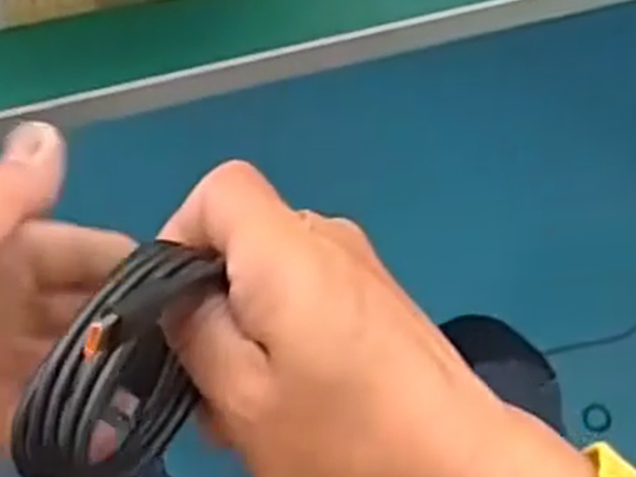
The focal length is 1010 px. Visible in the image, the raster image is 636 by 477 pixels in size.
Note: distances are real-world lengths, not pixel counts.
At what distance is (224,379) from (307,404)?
0.075 feet

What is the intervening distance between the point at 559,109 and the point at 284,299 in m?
1.08

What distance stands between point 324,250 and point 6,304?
0.10 metres

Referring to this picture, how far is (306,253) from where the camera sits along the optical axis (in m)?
0.25

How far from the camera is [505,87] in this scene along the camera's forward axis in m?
1.28

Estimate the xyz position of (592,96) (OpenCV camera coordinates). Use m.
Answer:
(0.336, -0.175, 1.261)

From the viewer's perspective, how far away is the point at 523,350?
624mm

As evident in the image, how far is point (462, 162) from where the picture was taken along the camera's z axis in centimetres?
130.8

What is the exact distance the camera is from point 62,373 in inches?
9.28

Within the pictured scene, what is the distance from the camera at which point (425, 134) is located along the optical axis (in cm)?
130.5

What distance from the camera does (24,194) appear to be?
0.25 m

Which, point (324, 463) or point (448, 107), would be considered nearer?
point (324, 463)

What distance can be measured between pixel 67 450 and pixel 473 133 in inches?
43.78

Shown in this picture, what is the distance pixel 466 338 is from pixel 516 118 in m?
0.72

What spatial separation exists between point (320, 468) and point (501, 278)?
1107 mm

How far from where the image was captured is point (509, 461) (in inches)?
10.05

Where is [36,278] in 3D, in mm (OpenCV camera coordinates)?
(-82, 12, 291)

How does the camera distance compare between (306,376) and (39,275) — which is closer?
(306,376)

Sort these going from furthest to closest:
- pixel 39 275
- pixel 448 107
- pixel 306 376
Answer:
pixel 448 107 → pixel 39 275 → pixel 306 376

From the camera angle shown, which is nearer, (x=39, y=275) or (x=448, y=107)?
(x=39, y=275)

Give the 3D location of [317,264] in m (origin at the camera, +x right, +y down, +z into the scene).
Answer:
(0.000, 0.007, 0.254)

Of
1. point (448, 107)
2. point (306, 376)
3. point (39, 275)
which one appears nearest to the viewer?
point (306, 376)

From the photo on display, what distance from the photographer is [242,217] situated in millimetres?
264
